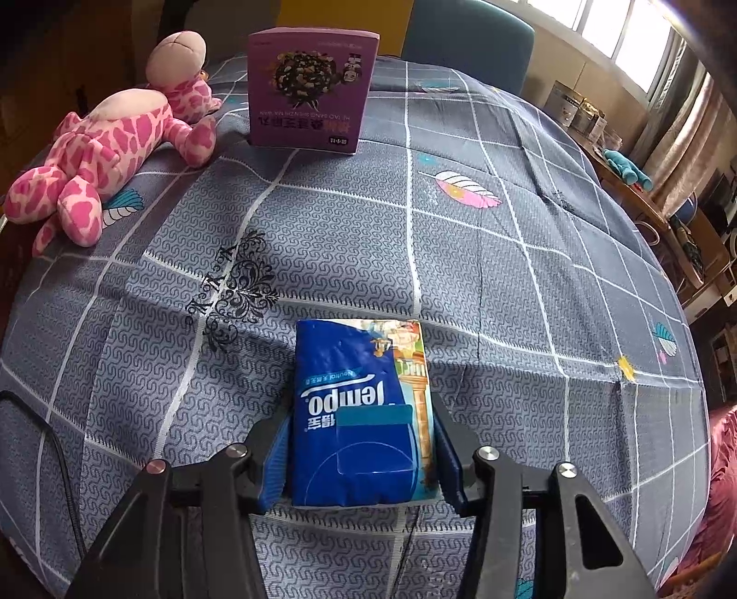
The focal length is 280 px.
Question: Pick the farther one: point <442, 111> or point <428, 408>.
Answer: point <442, 111>

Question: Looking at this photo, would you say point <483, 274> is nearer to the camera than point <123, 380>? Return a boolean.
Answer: false

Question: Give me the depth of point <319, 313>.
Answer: around 14.0 centimetres

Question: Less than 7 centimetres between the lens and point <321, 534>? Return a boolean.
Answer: false

